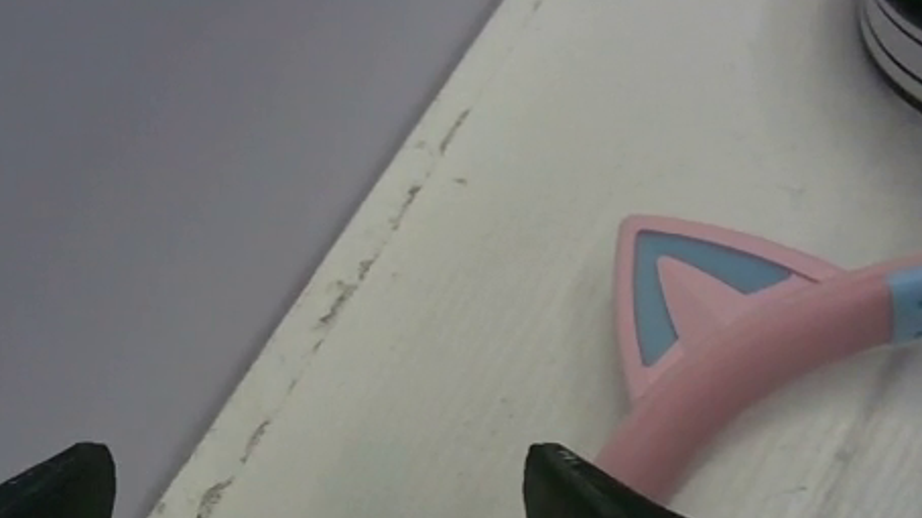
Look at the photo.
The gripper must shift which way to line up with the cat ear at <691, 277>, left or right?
Looks like right.
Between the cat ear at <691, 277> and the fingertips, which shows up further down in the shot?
In the shot, the fingertips appear further down.
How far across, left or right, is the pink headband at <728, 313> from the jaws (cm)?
Best guess: 9.8 cm to the right.
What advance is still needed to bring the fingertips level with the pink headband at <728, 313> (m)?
0.049 m or so.
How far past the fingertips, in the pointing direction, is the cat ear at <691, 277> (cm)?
About 6.2 cm along the axis.
